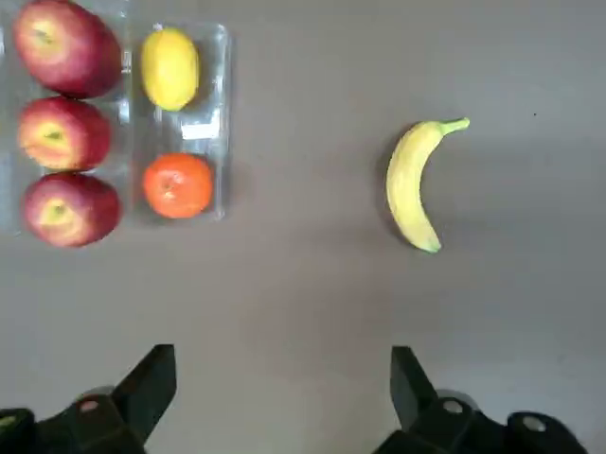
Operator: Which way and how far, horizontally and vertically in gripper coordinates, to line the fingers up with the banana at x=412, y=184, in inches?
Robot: right 5.3 in / up 2.8 in
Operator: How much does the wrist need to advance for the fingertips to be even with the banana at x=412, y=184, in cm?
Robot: approx. 30.6 cm
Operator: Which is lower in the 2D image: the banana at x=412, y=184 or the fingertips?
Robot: the fingertips
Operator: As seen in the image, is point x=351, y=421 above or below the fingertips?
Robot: below
